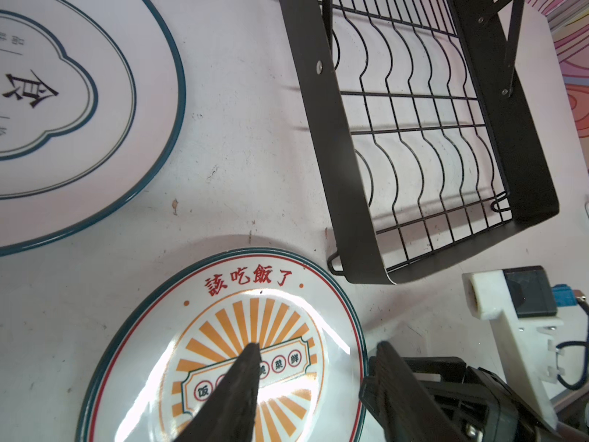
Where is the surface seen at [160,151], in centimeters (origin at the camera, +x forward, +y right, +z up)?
(18.7, -9.5, 4.7)

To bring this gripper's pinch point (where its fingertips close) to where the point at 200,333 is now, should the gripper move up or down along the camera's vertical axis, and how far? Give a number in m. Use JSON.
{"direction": "down", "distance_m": 0.020}

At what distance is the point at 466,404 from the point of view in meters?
0.142

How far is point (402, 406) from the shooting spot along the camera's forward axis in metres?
0.065

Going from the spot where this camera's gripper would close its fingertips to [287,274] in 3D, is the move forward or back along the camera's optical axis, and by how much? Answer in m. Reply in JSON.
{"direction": "forward", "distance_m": 0.099}

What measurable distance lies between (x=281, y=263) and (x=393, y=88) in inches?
8.18

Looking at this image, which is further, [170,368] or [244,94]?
[244,94]

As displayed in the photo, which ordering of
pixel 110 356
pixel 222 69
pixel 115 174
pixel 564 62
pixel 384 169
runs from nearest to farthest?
pixel 110 356 < pixel 115 174 < pixel 222 69 < pixel 384 169 < pixel 564 62

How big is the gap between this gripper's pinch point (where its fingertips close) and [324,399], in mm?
129

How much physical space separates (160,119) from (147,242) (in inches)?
3.31

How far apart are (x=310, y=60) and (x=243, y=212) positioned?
12.1 centimetres

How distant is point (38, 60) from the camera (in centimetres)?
17.3

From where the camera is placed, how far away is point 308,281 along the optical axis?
198 millimetres

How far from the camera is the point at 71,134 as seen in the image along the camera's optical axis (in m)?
0.172

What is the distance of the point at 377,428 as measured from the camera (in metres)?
0.211

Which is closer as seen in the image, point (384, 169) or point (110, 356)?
point (110, 356)

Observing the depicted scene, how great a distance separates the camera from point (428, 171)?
0.261m

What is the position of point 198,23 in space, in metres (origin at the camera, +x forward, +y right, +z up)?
(0.215, -0.080, 0.155)

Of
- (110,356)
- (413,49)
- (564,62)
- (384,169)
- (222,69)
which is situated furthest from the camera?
(564,62)

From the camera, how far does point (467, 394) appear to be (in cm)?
14.2

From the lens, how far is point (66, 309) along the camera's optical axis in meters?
0.158

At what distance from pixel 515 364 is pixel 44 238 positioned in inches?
11.41

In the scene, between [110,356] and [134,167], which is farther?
[134,167]

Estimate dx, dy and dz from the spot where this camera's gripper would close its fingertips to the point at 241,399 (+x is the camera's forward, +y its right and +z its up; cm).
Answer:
(-1.8, -2.4, 0.0)

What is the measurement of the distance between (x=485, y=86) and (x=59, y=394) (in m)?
0.489

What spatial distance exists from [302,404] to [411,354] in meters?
0.119

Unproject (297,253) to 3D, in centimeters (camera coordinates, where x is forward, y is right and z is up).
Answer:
(21.2, 0.4, -2.6)
